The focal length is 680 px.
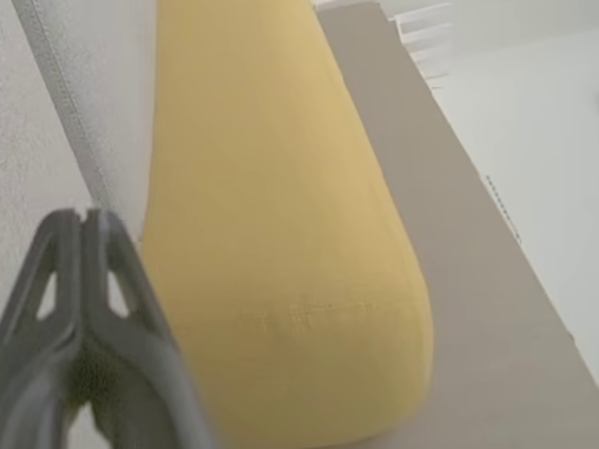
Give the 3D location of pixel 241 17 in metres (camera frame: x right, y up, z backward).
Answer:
(-0.112, 0.423, -1.384)

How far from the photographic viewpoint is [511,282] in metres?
1.236

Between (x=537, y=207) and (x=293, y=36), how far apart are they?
0.737m

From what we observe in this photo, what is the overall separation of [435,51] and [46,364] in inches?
86.98

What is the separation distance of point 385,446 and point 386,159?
0.639 metres

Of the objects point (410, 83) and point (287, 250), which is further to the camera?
point (410, 83)

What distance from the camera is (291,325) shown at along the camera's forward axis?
85.2 cm

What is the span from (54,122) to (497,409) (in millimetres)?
814

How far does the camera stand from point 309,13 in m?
1.473

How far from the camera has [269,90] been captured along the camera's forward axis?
3.844ft

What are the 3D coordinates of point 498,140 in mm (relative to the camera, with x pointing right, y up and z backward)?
(479, 219, -1923)

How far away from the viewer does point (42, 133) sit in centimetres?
40.1

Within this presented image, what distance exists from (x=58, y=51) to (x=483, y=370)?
790 millimetres

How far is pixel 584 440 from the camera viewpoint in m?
1.032

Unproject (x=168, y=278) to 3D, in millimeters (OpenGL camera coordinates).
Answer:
(-164, -70, -868)

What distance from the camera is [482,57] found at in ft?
7.285

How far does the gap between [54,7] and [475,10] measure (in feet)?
5.669

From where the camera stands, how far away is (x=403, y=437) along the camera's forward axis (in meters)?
1.050

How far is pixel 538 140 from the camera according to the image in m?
1.910
